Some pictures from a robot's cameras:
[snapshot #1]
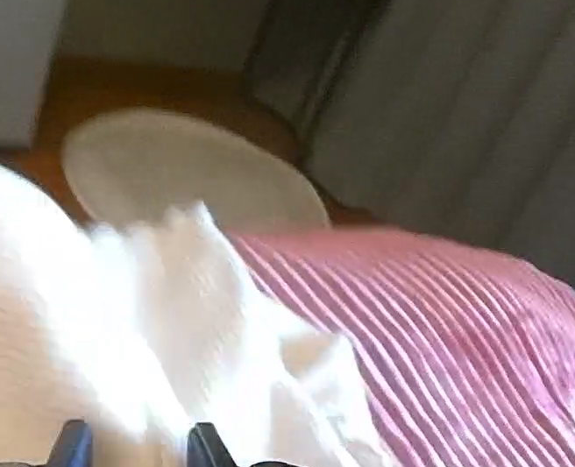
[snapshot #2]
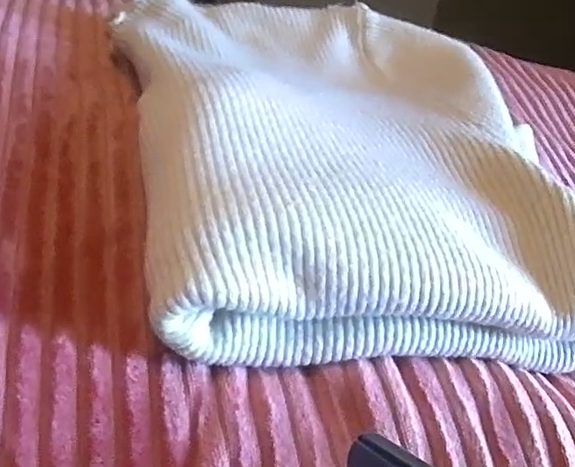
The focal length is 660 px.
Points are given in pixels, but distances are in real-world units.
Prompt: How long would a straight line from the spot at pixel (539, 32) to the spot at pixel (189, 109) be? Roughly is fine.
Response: 6 feet

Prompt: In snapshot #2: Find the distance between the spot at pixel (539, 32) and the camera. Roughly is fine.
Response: 6 feet

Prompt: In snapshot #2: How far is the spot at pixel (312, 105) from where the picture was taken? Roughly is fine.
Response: 1 foot

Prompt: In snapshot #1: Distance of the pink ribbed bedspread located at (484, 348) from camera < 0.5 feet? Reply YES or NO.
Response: NO

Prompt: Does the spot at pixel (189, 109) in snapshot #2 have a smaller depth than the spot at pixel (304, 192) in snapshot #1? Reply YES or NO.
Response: YES

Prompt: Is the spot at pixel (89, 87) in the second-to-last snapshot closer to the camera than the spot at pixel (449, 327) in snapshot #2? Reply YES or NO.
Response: NO

